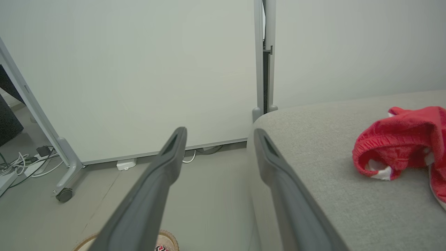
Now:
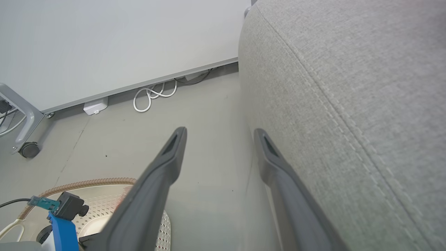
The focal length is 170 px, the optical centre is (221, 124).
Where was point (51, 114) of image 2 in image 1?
[86, 165]
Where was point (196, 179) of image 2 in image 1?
[206, 239]
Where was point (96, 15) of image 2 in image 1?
[151, 104]
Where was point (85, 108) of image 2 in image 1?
[117, 165]
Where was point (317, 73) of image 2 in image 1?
hidden
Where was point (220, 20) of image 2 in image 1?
[235, 113]
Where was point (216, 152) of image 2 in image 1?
[223, 217]
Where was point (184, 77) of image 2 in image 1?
[202, 148]
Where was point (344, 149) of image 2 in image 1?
hidden
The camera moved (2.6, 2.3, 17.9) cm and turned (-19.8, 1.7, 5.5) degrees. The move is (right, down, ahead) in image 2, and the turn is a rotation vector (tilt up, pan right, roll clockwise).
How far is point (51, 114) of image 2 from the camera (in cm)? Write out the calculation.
In image 1: (86, 165)
Lens distortion: too large to triangulate
Depth by eye ≈ 78.1 cm
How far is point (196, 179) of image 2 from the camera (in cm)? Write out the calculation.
In image 1: (206, 239)
Lens distortion: small
Without the rotation = (206, 239) rotated by (19.8, -1.7, -5.5) degrees = (210, 168)
Parallax in x = 210 - 196 = 14 px
Pixels from centre = 210 - 221 = -11 px
Depth = (focal length × move right - pixels from centre × move ahead) / parallax = (170 × 2.6 - (-11) × 17.9) / 14 = (442 - (-196.9)) / 14 = 638.9 / 14 = 45.6 cm
